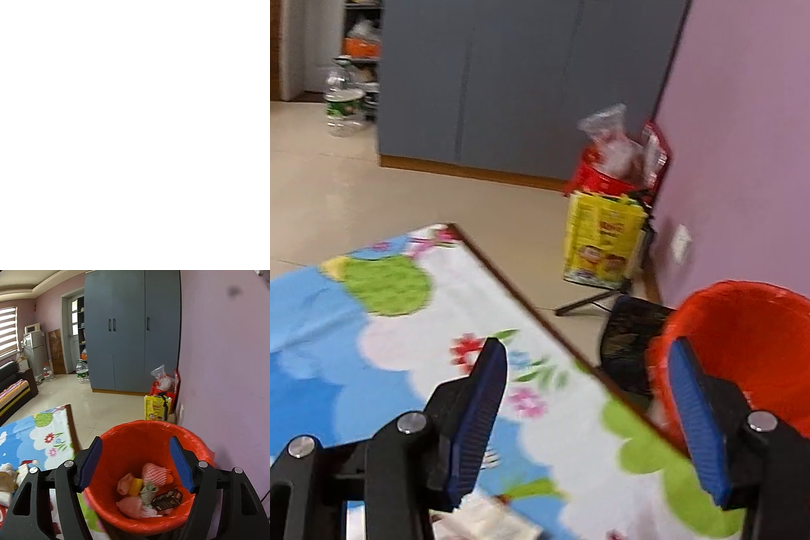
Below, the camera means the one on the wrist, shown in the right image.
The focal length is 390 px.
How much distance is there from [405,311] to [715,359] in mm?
367

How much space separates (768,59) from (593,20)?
822 mm

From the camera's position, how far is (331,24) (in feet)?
7.196

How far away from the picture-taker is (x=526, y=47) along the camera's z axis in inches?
53.36

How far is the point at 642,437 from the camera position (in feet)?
0.936

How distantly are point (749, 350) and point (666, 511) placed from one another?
0.281 metres

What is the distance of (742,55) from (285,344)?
1.089 meters

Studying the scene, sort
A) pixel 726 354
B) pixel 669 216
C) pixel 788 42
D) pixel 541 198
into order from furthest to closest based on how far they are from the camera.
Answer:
pixel 541 198, pixel 669 216, pixel 788 42, pixel 726 354

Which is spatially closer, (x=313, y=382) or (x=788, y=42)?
(x=313, y=382)

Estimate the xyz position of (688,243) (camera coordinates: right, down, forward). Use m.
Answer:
(0.424, -0.074, 1.064)

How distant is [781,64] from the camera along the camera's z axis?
2.067 feet

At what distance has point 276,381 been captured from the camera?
0.268 m

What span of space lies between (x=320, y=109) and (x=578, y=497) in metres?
2.813

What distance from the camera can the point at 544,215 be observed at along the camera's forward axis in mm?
1625

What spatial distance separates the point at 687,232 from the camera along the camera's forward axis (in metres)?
1.074

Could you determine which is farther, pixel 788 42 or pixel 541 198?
pixel 541 198

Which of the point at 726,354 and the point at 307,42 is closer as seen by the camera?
the point at 726,354

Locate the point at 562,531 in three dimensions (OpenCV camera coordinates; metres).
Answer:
(0.009, 0.178, 0.223)

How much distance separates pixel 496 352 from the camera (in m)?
0.114

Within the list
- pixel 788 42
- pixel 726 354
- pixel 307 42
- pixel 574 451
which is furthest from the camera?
pixel 307 42

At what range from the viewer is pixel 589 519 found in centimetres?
23.1

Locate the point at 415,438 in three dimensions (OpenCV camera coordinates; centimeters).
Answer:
(-2.7, 3.6, 7.5)

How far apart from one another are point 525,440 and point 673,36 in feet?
5.065
